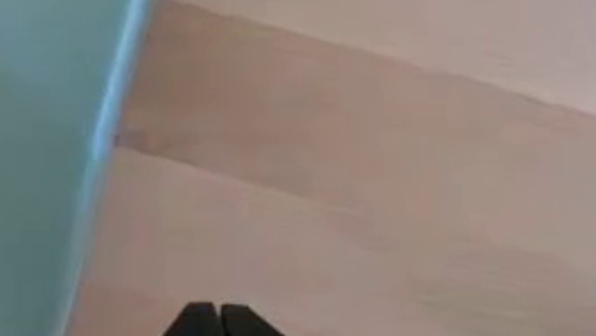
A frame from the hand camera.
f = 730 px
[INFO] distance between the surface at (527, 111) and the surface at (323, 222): 7.2 centimeters
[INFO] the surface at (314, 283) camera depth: 24.7 centimeters
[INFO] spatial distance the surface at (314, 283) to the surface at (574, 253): 8.5 centimeters
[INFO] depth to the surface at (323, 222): 24.4 centimeters
